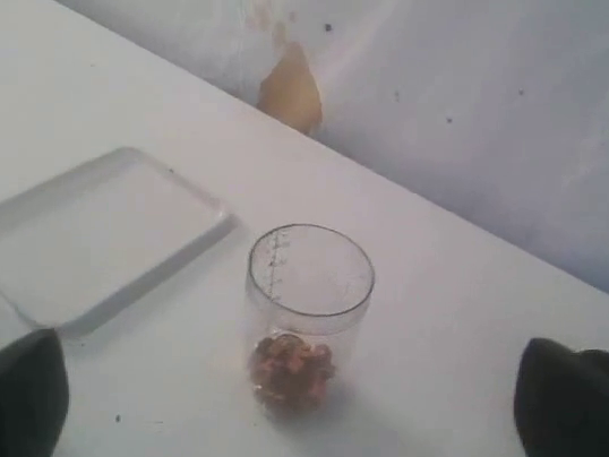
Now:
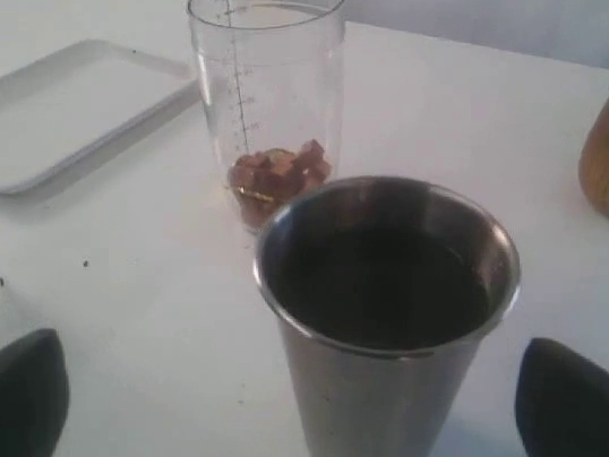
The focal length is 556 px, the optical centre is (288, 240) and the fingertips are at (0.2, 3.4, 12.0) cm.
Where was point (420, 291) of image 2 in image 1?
out of view
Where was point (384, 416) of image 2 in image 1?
out of view
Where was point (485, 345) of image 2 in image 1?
out of view
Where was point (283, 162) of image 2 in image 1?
[297, 356]
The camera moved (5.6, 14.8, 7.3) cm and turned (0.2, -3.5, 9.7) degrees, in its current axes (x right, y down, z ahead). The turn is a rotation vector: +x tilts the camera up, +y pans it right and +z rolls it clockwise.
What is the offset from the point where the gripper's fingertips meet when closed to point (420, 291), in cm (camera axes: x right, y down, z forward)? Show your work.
Same point in image 1: out of view, so can't triangulate
Estimated depth ≈ 22.8 cm
Right of the camera = (x - centre x) · depth / focal length = (420 - 288) · 22.8 / 556 = 5.4 cm
Down from the camera = (y - centre y) · depth / focal length = (291 - 240) · 22.8 / 556 = 2.1 cm
Offset = (right, down, depth) - fingertips = (5.4, 2.1, 22.8) - (0.2, 3.4, 12.0) = (5.2, -1.3, 10.8) cm
Would closing now pinch that exact spot? no
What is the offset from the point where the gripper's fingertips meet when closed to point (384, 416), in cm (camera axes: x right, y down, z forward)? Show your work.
Same point in image 1: out of view, so can't triangulate
Estimated depth ≈ 19.4 cm
Right of the camera = (x - centre x) · depth / focal length = (384 - 288) · 19.4 / 556 = 3.3 cm
Down from the camera = (y - centre y) · depth / focal length = (416 - 240) · 19.4 / 556 = 6.1 cm
Offset = (right, down, depth) - fingertips = (3.3, 6.1, 19.4) - (0.2, 3.4, 12.0) = (3.1, 2.7, 7.4) cm
Would closing now pinch that exact spot? no
